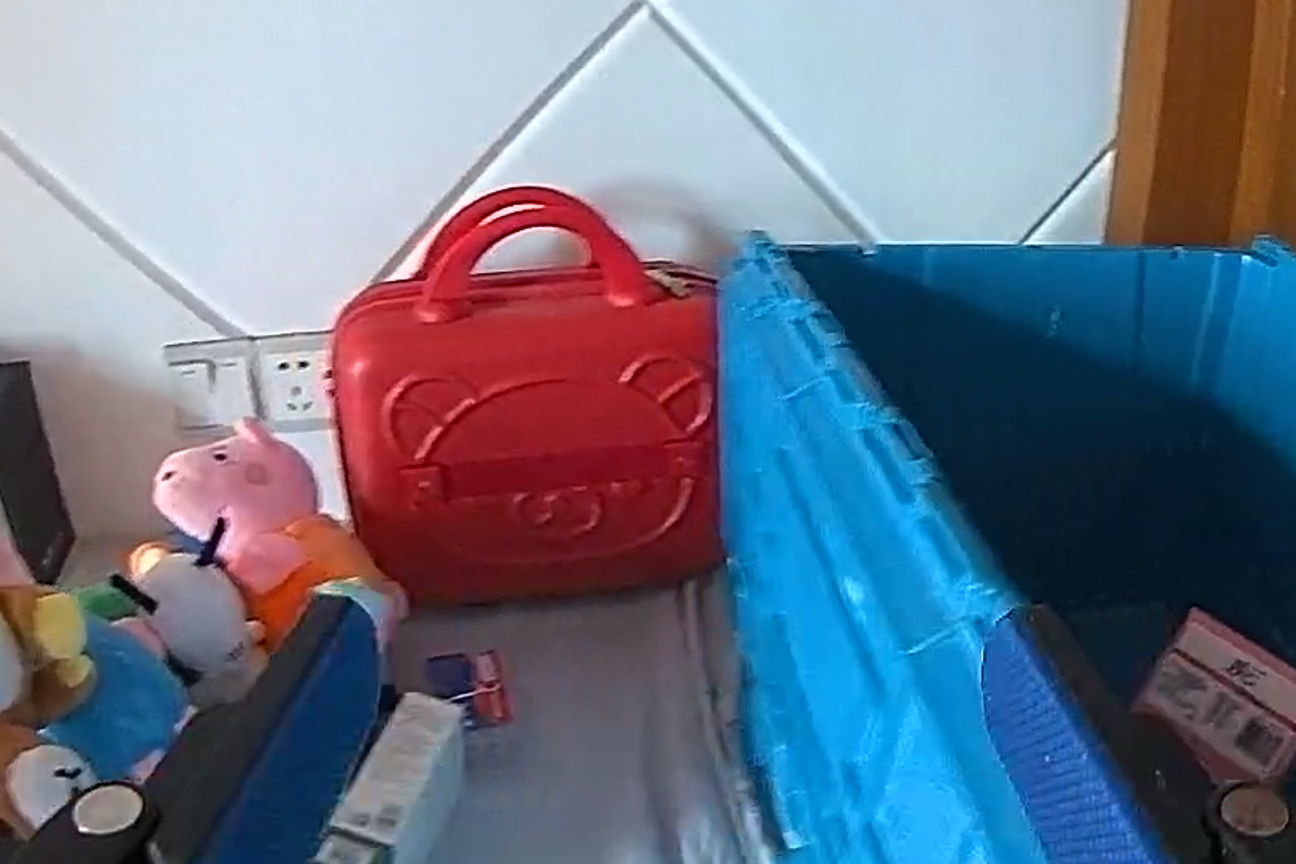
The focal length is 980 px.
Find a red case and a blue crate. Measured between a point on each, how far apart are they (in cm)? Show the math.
Red case: pixel (529, 423), depth ≈ 65.0 cm
Blue crate: pixel (1130, 437), depth ≈ 65.0 cm
Gap in the image plane ≈ 42.7 cm
Depth gap = 65.0 - 65.0 = 0.0 cm
Distance = √(gap in the image plane² + depth gap²) = √(42.7² + 0.0²) = 42.7 cm
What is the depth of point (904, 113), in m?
0.812
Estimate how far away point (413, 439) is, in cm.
63.4
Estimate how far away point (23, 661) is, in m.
0.342
